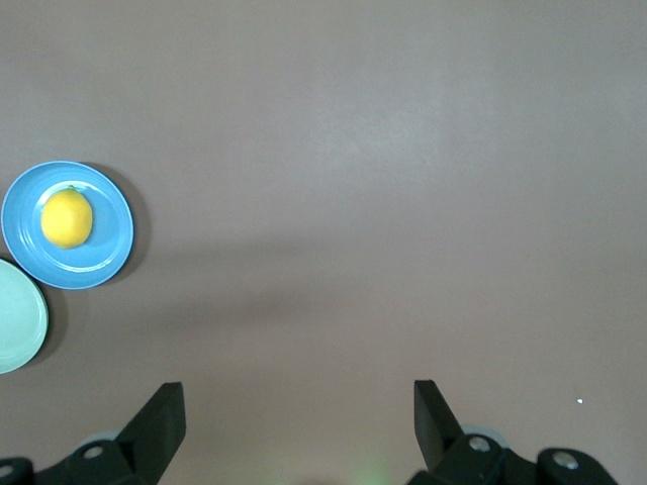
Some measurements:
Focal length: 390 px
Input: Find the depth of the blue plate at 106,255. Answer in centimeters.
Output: Around 61.0 centimeters.
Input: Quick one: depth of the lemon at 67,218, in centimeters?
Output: It's roughly 55.6 centimeters from the lens.
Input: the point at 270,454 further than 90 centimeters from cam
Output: Nope
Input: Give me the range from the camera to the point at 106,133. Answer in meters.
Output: The point at 106,133 sits about 0.594 meters away.
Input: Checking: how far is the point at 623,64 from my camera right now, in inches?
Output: It's 23.0 inches away.
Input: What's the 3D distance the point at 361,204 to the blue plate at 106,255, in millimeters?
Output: Roughly 407 millimeters.
